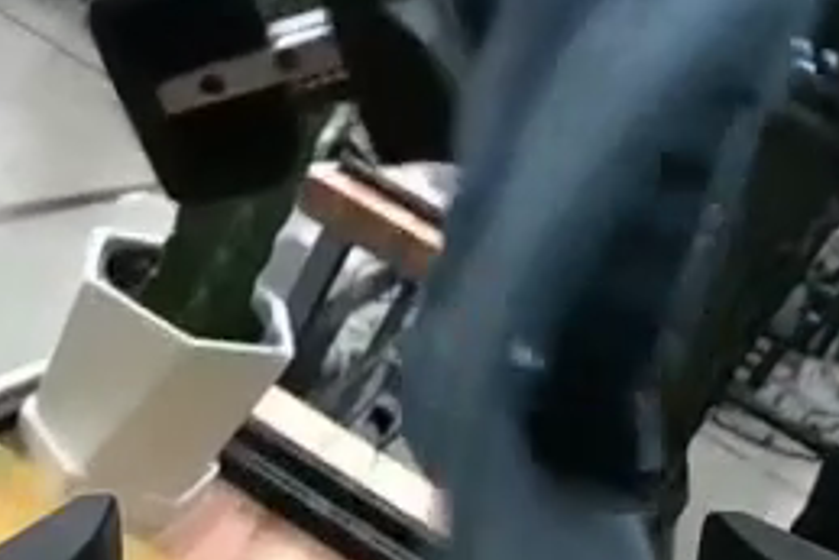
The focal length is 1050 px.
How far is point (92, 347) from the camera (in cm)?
62.8
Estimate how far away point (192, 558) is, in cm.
67.9
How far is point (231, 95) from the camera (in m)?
0.284
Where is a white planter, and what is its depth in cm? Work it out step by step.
Location: (150, 390)
Edge pixels: (56, 343), (238, 428)
Size in pixels = √((238 − 56)² + (428 − 343)²) = 201 px
Actual size ≈ 12.3 cm
Depth = focal length × actual size / size in pixels = 1050 × 12.3 / 201 = 64.3 cm
